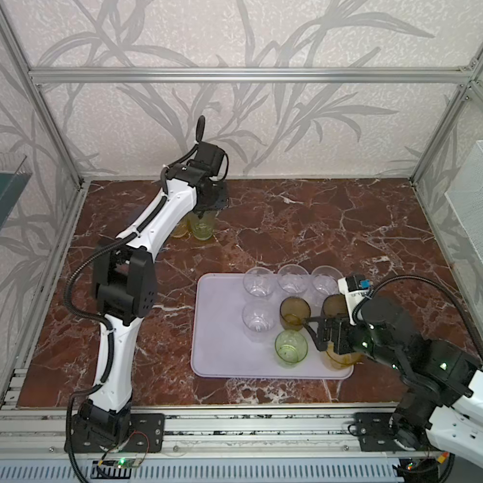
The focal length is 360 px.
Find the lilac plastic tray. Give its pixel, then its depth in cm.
(234, 331), 89.3 cm
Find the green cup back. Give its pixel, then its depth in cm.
(291, 345), 86.2 cm
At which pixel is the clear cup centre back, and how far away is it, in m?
(293, 279), 0.937 m
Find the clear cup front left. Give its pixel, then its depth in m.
(258, 281), 0.927 m
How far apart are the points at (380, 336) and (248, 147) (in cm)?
76.3
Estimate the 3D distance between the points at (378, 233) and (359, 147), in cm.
29.9
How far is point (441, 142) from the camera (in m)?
1.125
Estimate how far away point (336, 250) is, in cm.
105.7
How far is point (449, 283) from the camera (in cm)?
98.8
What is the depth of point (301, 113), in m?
1.096
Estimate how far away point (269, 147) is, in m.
1.197
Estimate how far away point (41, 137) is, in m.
1.075
